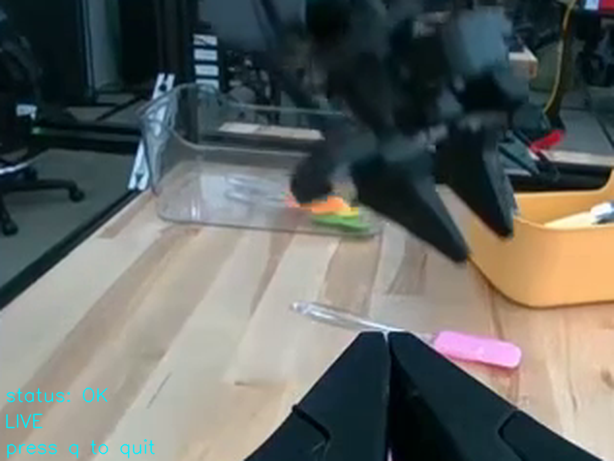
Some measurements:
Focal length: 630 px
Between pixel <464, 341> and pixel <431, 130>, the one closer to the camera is pixel <431, 130>.
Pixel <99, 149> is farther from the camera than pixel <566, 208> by 0.275 metres.
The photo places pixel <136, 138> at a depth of 0.845 metres.
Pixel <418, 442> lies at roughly 0.083 metres from the camera.
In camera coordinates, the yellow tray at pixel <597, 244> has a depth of 0.473 metres.
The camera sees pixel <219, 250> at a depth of 0.578 metres.
